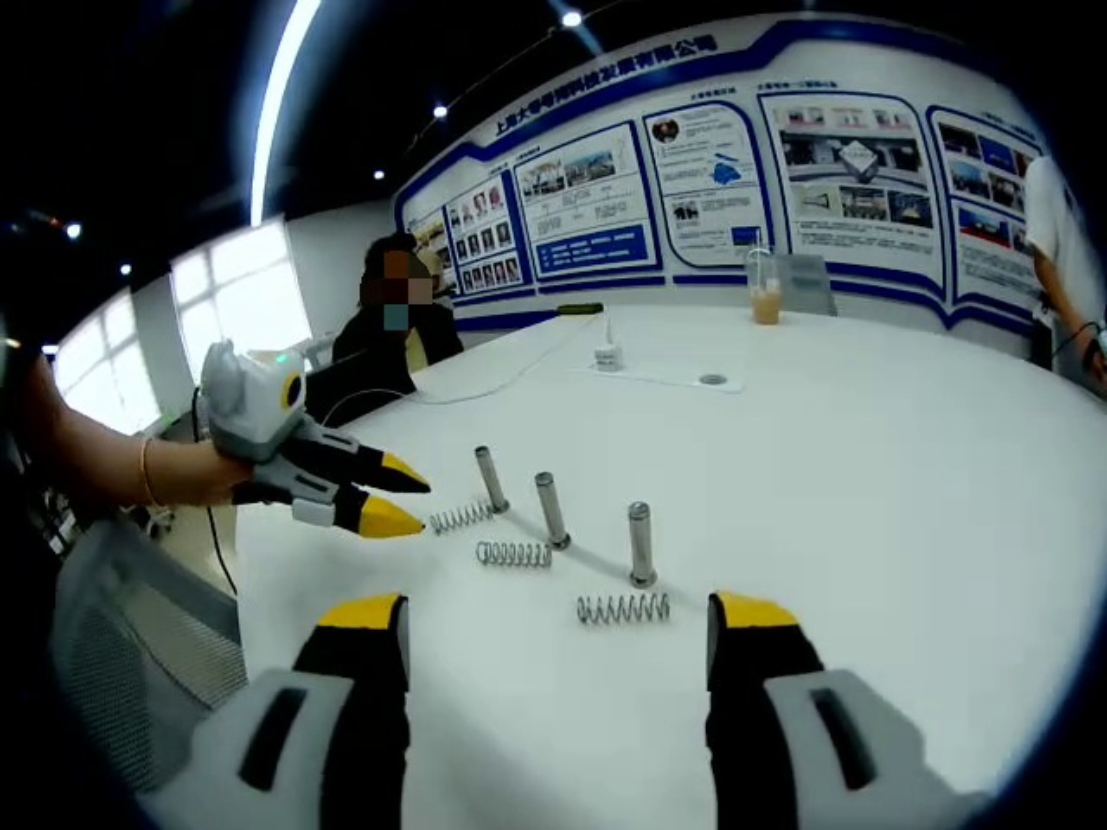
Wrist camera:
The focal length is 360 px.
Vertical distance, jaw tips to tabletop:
2.8 inches.
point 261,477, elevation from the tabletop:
4.3 inches.
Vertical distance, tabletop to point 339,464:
3.1 inches.
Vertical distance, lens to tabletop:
7.1 inches.
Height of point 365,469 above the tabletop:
2.7 inches.
